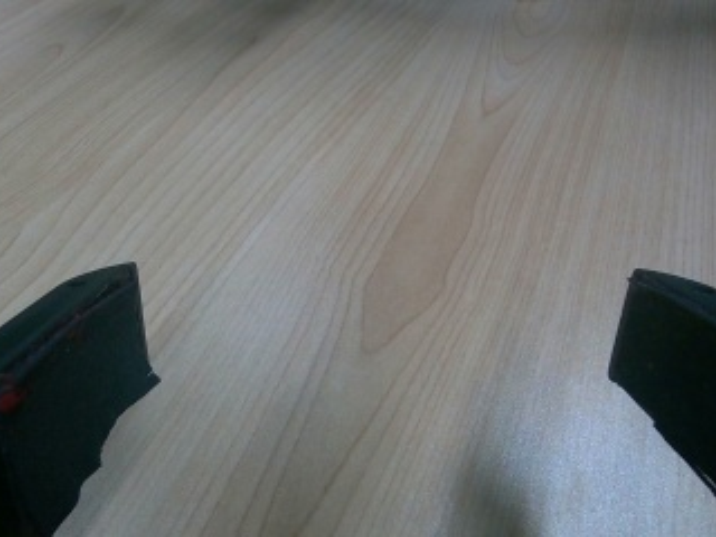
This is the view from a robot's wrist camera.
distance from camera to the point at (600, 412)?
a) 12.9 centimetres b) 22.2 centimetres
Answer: a)
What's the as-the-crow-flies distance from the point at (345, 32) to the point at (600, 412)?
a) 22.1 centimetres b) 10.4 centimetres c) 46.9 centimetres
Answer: a)
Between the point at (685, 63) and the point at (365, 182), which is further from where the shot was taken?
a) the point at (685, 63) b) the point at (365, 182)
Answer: a)
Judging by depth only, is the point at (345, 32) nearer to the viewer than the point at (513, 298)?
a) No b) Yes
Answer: a)
